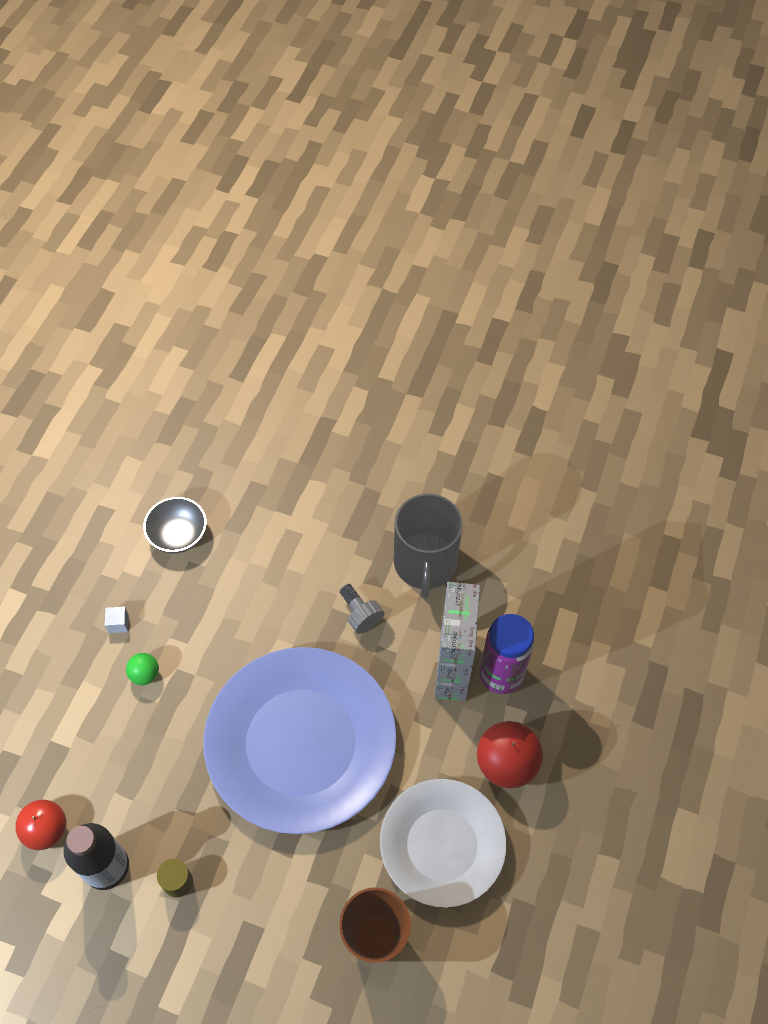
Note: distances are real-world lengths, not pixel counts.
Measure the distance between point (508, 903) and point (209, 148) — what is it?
4.511 feet

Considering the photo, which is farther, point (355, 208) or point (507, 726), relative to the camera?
point (355, 208)

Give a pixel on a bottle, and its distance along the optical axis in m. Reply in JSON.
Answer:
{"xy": [96, 856], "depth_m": 1.269}

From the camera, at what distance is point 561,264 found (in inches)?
73.30

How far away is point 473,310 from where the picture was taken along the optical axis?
5.944 feet

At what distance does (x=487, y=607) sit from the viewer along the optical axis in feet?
5.082

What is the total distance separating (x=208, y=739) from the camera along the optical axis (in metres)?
1.429

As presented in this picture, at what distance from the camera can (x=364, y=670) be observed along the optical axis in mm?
1476

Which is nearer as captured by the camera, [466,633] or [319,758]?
[466,633]

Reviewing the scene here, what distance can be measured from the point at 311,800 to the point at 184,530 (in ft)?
1.430

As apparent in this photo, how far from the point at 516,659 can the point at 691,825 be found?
30.7 cm

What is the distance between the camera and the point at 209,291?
182.8 cm

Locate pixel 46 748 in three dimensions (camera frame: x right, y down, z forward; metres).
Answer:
(-0.438, 0.307, 1.445)

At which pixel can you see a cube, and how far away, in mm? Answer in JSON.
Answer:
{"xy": [116, 619], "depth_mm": 1508}

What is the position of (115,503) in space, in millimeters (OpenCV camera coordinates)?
(-392, -12, 1628)

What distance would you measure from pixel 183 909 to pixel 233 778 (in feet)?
0.543

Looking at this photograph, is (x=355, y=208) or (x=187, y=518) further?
(x=355, y=208)

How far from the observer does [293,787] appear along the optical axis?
4.652ft

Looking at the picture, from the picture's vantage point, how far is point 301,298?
182.2 centimetres
